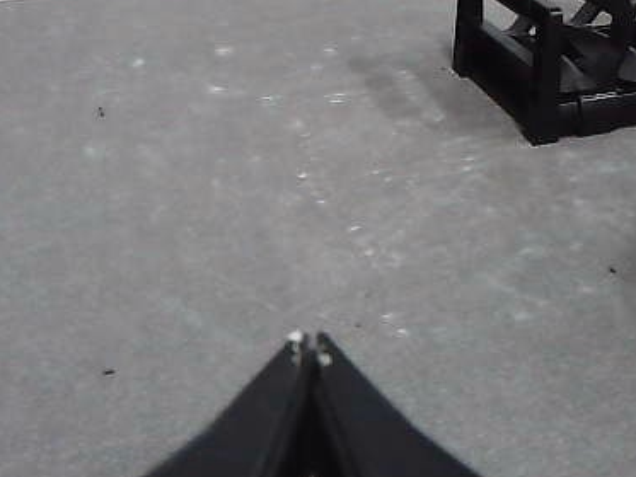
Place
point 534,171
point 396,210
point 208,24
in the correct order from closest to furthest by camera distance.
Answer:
point 396,210 → point 534,171 → point 208,24

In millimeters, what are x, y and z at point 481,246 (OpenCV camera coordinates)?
(77, 4, 366)

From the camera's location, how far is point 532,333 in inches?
12.46

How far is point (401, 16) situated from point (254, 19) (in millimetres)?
121

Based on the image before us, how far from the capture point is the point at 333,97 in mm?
504

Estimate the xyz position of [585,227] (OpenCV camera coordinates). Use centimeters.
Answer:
(12.9, -0.5, 37.6)

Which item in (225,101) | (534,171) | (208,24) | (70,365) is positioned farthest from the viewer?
(208,24)

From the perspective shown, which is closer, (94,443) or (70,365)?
(94,443)

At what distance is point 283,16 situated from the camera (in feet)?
2.10

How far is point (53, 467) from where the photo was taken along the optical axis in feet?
0.87

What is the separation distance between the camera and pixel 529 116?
0.45 metres

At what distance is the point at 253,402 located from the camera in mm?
104

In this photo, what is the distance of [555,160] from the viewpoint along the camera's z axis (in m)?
0.43

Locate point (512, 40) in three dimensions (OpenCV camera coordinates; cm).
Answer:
(11.9, -12.2, 47.3)

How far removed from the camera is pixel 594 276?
1.131 feet

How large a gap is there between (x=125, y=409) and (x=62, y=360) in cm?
4.0

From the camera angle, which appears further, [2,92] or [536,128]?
[2,92]

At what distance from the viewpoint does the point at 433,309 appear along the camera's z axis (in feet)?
1.08

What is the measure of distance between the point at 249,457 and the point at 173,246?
0.29 m

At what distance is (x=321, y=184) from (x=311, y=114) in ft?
0.28

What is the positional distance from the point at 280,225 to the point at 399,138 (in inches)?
4.42

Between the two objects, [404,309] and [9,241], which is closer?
[404,309]

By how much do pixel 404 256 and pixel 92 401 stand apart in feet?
0.50
